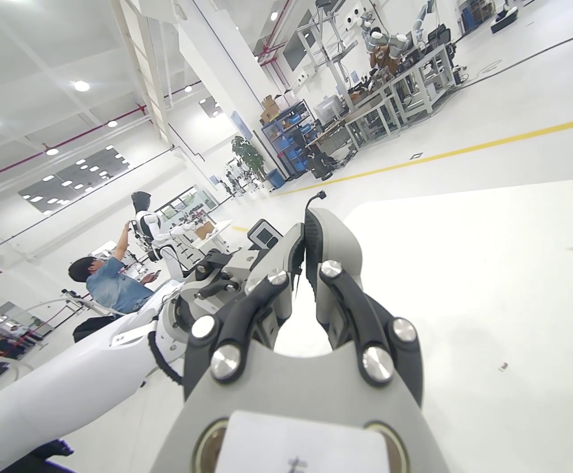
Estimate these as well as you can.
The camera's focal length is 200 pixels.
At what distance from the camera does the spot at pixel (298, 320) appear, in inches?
The depth is 18.8 in.
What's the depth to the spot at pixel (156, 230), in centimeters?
The camera is 240.4 cm from the spot at pixel (156, 230).
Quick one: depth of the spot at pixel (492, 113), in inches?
Looks like 86.9 in.
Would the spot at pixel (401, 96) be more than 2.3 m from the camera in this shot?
Yes.
